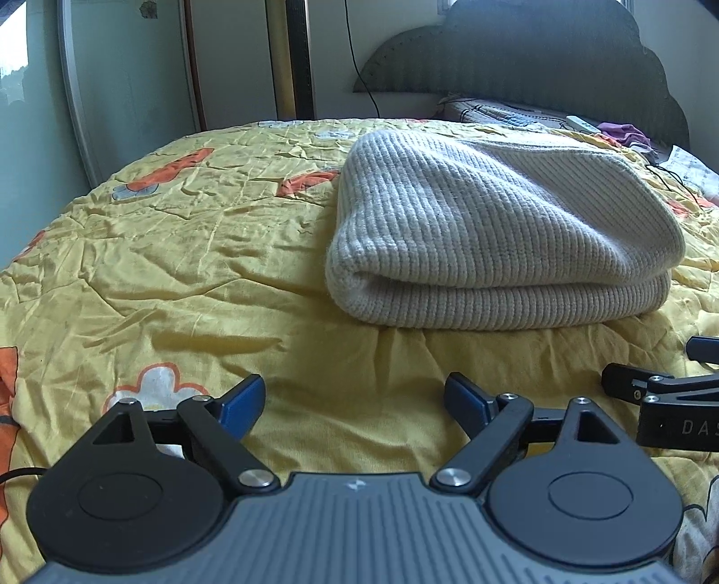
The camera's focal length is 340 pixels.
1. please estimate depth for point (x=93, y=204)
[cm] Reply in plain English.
From where the picture was taken, point (x=93, y=204) is about 37.1 cm away.
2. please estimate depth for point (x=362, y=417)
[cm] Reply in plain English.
From where the picture was taken, point (x=362, y=417) is about 14.2 cm away.
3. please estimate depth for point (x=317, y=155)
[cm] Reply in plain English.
From where the picture was taken, point (x=317, y=155) is about 44.5 cm away.
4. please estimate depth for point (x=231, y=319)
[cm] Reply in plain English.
From where the picture was taken, point (x=231, y=319) is about 19.1 cm away.
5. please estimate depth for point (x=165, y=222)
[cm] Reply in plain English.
From where the picture was taken, point (x=165, y=222) is about 30.8 cm away.
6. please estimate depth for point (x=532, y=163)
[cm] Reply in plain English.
From where the picture was taken, point (x=532, y=163) is about 23.2 cm away.
